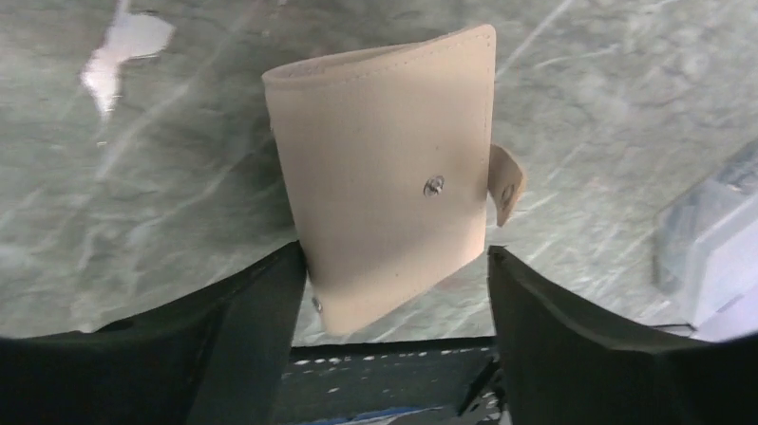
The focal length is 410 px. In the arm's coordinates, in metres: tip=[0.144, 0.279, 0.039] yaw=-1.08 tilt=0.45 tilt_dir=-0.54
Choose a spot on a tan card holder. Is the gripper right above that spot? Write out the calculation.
Tan card holder: at (392, 163)
Where the gripper would land: (394, 251)
Offset right in the picture ≈ 0.001 m
Offset up in the picture ≈ 0.037 m
Picture right, in the arm's axes = (cos(yaw), sin(yaw)) = (cos(-1.08), sin(-1.08)) = (0.471, -0.882)
Picture up, in the arm's axes = (-sin(yaw), cos(yaw)) = (0.882, 0.471)
Move = offset right × picture right + offset up × picture up = 0.001 × (0.471, -0.882) + 0.037 × (0.882, 0.471) = (0.033, 0.017) m
New position = tip + move = (0.144, 0.279) + (0.033, 0.017) = (0.177, 0.296) m
Length of the move = √(0.033² + 0.017²) = 0.037 m
Lined up (within 0.02 m)? 0.037 ≥ 0.02, so no
